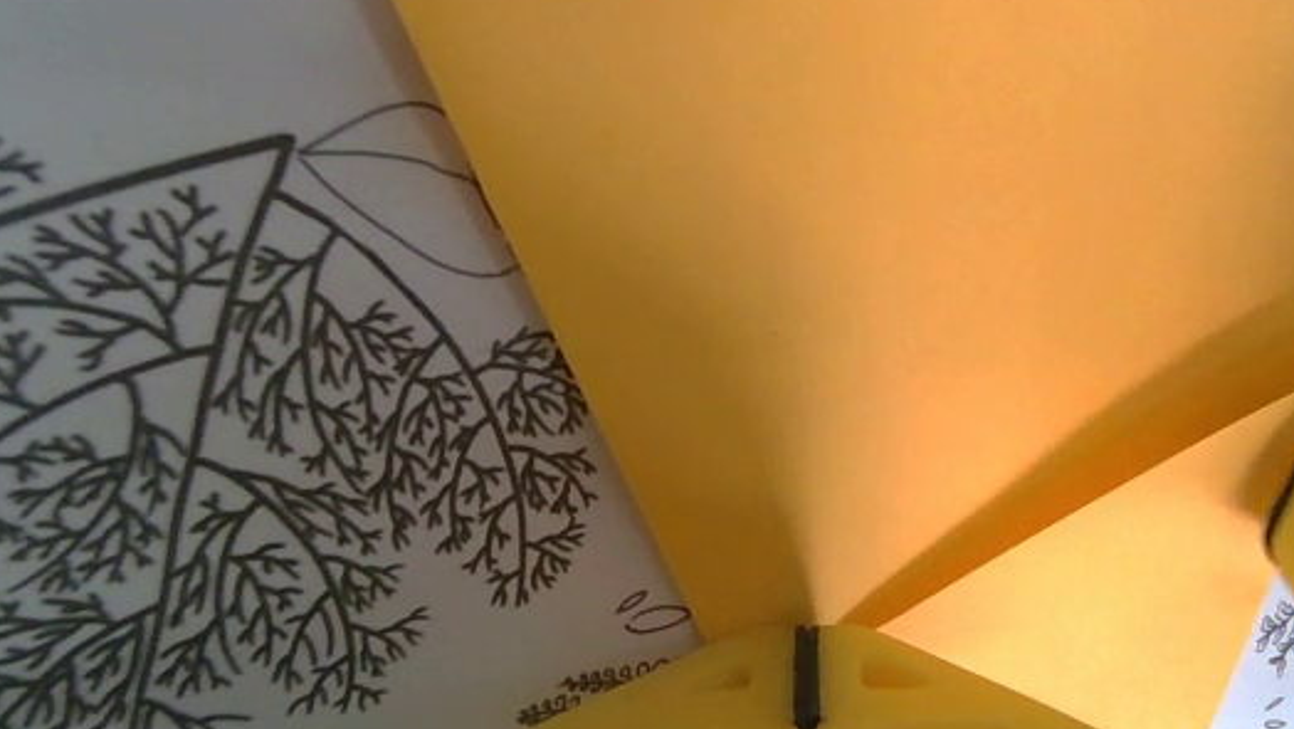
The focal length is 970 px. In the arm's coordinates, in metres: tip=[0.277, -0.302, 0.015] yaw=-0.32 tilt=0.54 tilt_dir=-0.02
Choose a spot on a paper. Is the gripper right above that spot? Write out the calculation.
Paper: at (902, 144)
Spot straight below the gripper: (798, 665)
Gap right in the picture ≈ 0.010 m
Gap up in the picture ≈ 0.050 m
Picture right, in the arm's axes = (cos(yaw), sin(yaw)) = (cos(-0.32), sin(-0.32)) = (0.949, -0.315)
Picture up, in the arm's axes = (-sin(yaw), cos(yaw)) = (0.315, 0.949)
Move = gap right × picture right + gap up × picture up = 0.010 × (0.949, -0.315) + 0.050 × (0.315, 0.949) = (0.025, 0.044) m
Target = tip + move = (0.277, -0.302) + (0.025, 0.044) = (0.302, -0.258) m
Distance to move = √(0.025² + 0.044²) = 0.051 m
Lined up (within 0.02 m)? 0.051 ≥ 0.02, so no
